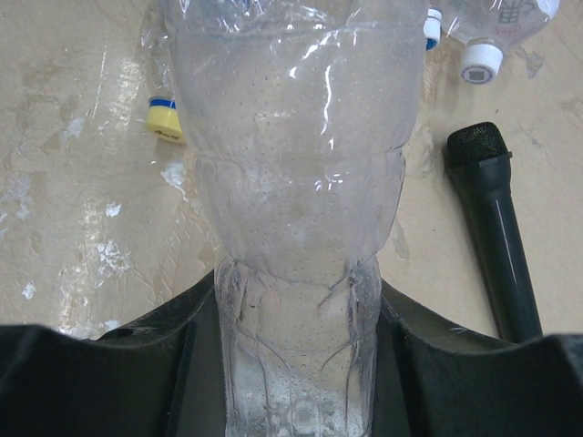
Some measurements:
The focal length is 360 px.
Input: Turn this photo 90° to the right: does the white cap seen at x=480, y=58 end up above or below the bottle seen at x=298, y=91?
Output: below
Input: Is it correct to say that the white cap seen at x=480, y=58 sits farther from the camera than the bottle seen at x=298, y=91?
Output: yes
Input: If the camera wanted to lean toward the white cap seen at x=480, y=58, which way would it lean, left or right?
Output: right
